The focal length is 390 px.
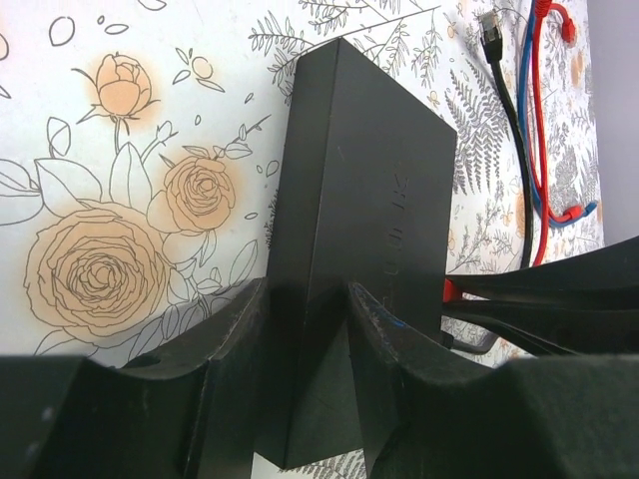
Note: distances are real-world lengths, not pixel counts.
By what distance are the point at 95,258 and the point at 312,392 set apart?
8.4cm

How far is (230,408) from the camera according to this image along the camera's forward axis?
82 millimetres

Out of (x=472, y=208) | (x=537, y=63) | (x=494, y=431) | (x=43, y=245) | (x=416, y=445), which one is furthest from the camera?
(x=537, y=63)

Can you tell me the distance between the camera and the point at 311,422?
13.9 cm

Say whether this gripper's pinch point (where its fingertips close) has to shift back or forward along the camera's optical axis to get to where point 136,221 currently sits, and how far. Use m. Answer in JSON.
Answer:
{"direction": "back", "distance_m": 0.029}

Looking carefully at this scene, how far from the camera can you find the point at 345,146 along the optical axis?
149mm

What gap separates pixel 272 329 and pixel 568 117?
1.692 ft

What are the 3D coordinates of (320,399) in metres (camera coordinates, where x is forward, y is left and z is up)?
(0.142, -0.003, -0.057)

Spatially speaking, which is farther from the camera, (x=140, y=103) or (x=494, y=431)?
(x=140, y=103)

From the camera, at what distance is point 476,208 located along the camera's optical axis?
11.58 inches

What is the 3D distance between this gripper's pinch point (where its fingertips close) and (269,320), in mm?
19

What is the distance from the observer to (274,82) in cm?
15.8

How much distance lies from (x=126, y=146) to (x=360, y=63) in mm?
95

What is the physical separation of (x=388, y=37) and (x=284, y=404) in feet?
0.636

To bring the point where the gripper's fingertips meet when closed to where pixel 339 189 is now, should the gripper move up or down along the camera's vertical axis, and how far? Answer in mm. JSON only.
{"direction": "up", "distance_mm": 38}

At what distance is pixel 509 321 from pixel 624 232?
648mm

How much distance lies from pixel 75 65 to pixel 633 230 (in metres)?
0.819

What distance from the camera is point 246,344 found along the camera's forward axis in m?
0.100

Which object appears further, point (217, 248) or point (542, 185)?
point (542, 185)

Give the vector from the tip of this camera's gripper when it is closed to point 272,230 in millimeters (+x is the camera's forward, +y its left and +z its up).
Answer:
(8, 15, 23)

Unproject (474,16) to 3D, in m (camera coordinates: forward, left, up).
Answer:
(0.292, -0.123, 0.171)

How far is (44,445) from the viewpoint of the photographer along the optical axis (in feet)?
0.101

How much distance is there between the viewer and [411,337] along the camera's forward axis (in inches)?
3.55

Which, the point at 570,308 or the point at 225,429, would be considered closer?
the point at 225,429

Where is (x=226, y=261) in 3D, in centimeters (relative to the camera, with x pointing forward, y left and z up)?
(14.3, 3.1, -0.7)

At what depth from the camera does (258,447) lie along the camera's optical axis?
13.7 centimetres

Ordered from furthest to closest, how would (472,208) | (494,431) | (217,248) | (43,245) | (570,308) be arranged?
1. (472,208)
2. (570,308)
3. (217,248)
4. (43,245)
5. (494,431)
